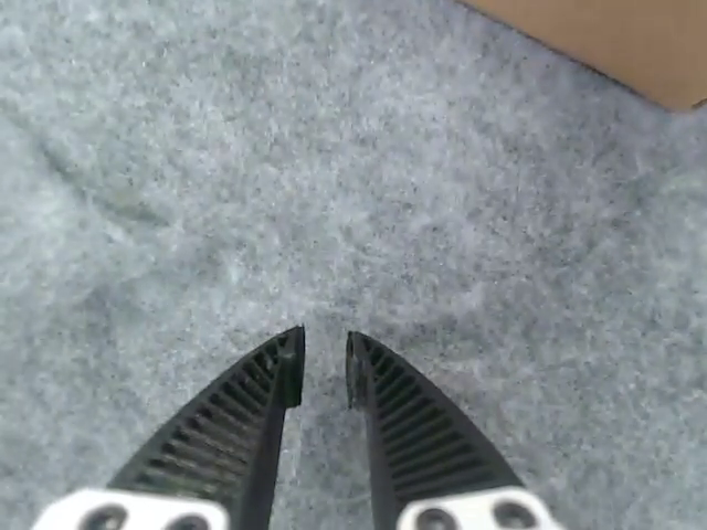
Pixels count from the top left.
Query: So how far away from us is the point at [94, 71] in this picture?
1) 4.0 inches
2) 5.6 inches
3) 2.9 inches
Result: 2
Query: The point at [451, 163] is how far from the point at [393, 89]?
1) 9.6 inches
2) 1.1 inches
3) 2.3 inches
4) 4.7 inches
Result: 2
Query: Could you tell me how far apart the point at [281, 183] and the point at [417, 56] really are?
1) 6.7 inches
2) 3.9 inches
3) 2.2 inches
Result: 3
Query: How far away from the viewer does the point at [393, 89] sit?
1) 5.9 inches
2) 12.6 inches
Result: 1
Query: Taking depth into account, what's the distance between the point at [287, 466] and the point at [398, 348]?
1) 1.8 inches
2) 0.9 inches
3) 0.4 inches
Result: 1
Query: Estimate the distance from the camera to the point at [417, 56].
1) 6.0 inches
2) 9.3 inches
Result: 1
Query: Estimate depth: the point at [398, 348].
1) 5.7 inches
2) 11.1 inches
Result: 1
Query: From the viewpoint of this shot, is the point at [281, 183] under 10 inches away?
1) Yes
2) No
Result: 1
